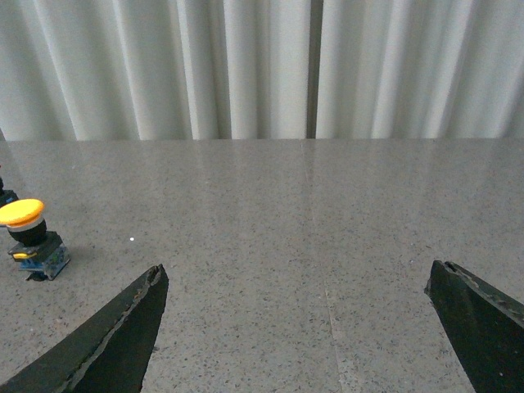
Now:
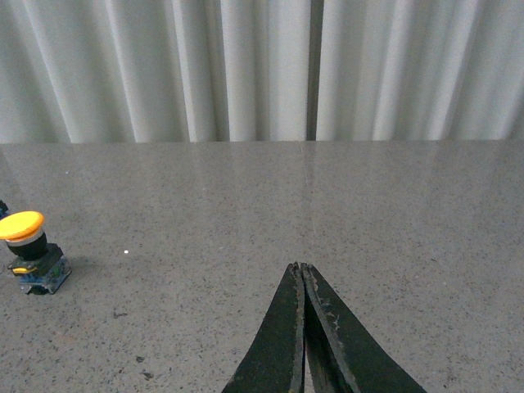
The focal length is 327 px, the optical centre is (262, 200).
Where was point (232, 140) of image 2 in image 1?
[234, 138]
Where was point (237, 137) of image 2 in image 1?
[239, 135]
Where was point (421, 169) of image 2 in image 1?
[418, 165]
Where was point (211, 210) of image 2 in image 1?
[214, 202]
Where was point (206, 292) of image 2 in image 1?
[209, 275]
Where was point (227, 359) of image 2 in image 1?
[229, 334]
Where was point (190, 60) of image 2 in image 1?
[193, 60]
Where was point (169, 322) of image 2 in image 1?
[174, 301]
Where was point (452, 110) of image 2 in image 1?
[448, 109]
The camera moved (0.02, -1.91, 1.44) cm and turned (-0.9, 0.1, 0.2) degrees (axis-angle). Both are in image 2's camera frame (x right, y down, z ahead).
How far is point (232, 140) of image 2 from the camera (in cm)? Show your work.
Same point in image 1: (234, 138)
Lens distortion: small
Corrected for the turn = (234, 138) rotated by (0.9, -0.1, -0.2) degrees = (233, 133)
Disparity in y = 133 - 140 = -7 px, too small to triangulate
Depth: about 68.2 cm
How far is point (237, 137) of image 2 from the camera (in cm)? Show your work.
Same point in image 1: (239, 135)
Lens distortion: small
Corrected for the turn = (239, 135) rotated by (0.9, -0.1, -0.2) degrees = (238, 130)
Disparity in y = 130 - 137 = -7 px, too small to triangulate
Depth: about 67.7 cm
